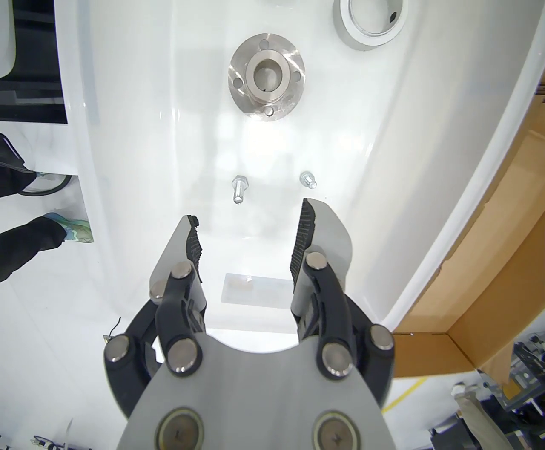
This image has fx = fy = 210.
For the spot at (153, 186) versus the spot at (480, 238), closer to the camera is the spot at (153, 186).
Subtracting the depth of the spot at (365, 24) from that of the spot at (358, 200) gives 69 millimetres.
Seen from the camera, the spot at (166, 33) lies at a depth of 136 millimetres.
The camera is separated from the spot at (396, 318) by 145 millimetres.
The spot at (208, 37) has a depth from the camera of 138 millimetres.
